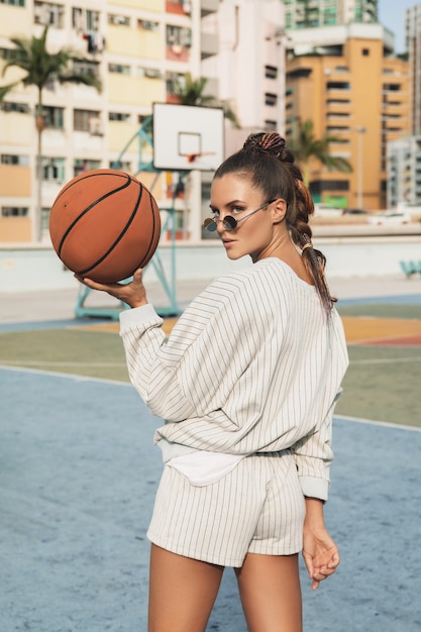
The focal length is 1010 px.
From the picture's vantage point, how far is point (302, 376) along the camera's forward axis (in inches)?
99.7

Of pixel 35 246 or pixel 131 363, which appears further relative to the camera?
pixel 35 246

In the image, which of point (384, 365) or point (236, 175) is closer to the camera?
point (236, 175)

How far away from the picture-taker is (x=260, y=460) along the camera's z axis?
2.47 metres

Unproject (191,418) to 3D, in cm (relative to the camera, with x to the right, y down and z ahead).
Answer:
(-5, 25, 245)

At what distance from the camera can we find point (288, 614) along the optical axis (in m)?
2.47

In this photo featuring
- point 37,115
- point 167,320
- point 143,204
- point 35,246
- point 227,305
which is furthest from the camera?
point 37,115

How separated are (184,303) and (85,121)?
39688mm

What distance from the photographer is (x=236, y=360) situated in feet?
7.79

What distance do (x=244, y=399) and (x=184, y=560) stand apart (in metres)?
0.42

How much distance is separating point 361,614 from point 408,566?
66cm

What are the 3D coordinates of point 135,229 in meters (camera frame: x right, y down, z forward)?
(-0.21, -0.24, 2.77)

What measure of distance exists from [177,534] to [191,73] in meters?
64.5

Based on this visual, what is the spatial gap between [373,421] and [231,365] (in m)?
6.33

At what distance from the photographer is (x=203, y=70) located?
259 ft

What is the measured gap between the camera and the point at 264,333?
7.79ft

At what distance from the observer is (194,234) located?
6116 centimetres

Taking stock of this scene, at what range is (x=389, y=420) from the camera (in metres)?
8.58

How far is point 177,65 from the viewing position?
6481 cm

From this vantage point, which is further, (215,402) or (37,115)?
(37,115)

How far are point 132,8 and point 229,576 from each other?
2427 inches

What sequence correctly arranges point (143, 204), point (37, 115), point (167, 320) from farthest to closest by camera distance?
point (37, 115)
point (167, 320)
point (143, 204)

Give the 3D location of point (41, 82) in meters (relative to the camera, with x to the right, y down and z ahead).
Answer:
(-8.45, -11.71, 50.41)
